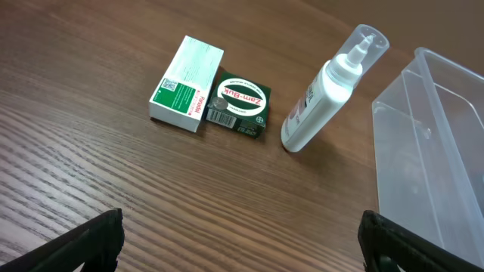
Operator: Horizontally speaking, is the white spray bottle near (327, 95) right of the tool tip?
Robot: yes
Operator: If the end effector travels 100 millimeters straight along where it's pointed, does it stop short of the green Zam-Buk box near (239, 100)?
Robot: yes
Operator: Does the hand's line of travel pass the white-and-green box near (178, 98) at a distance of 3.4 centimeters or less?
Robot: no
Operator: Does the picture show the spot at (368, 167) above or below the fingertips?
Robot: The spot at (368, 167) appears above the fingertips in the picture.
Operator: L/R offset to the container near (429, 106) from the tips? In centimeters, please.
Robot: About 19.7 centimeters to the right, I think.
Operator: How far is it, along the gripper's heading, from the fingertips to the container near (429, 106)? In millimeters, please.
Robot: Still 173 millimeters.
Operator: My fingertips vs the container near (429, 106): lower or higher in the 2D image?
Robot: In the 2D image, the fingertips appear lower than the container near (429, 106).
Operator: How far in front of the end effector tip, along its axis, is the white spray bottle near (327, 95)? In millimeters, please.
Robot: Roughly 135 millimeters ahead of the tips.
